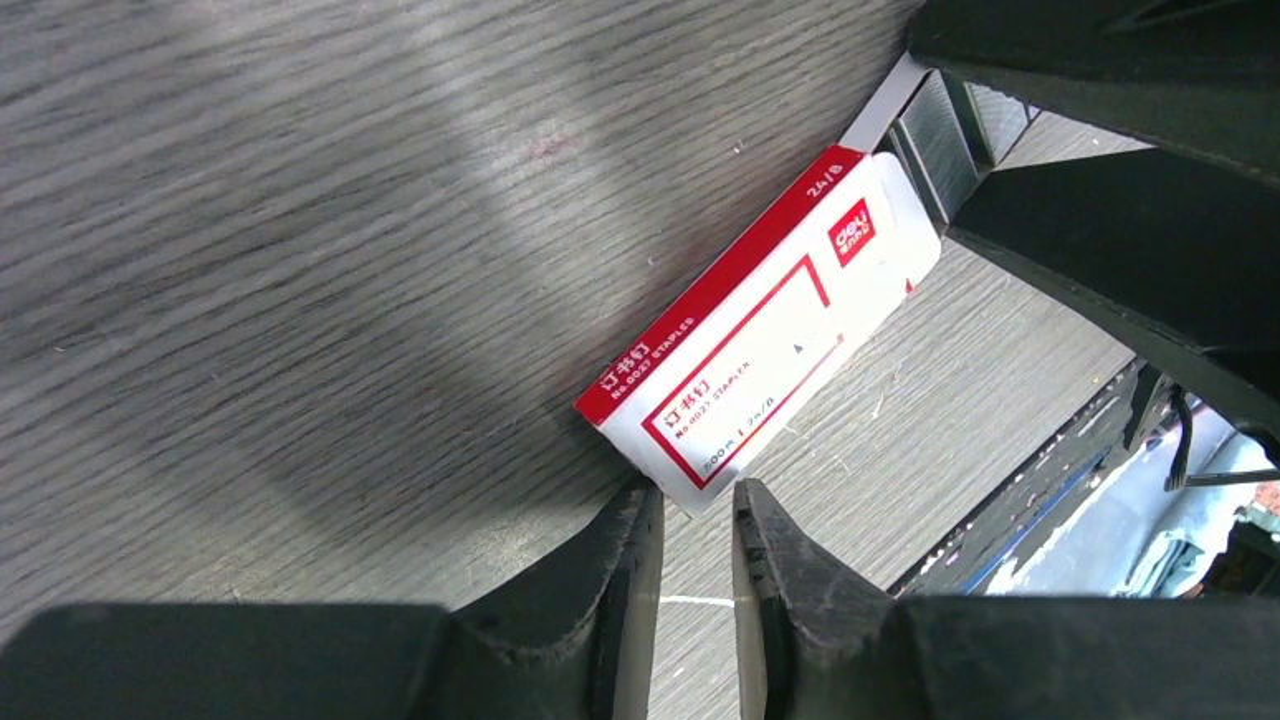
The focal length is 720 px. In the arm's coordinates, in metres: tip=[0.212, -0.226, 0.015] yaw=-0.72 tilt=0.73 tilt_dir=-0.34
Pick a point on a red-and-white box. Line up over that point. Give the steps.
Red-and-white box: pixel (698, 396)
Going straight down, the gripper lands at: (688, 487)
Offset right in the image ≈ -0.002 m
Offset up in the image ≈ 0.027 m
Image right, in the arm's axes = (cos(yaw), sin(yaw)) = (cos(-0.72), sin(-0.72)) = (0.752, -0.659)
Image up, in the arm's axes = (-sin(yaw), cos(yaw)) = (0.659, 0.752)
Move = offset right × image right + offset up × image up = -0.002 × (0.752, -0.659) + 0.027 × (0.659, 0.752) = (0.016, 0.022) m
Goal = tip + move = (0.212, -0.226) + (0.016, 0.022) = (0.228, -0.204) m
Distance to move = √(0.016² + 0.022²) = 0.027 m
Lined up before moving (within 0.02 m)? 0.027 ≥ 0.02, so no
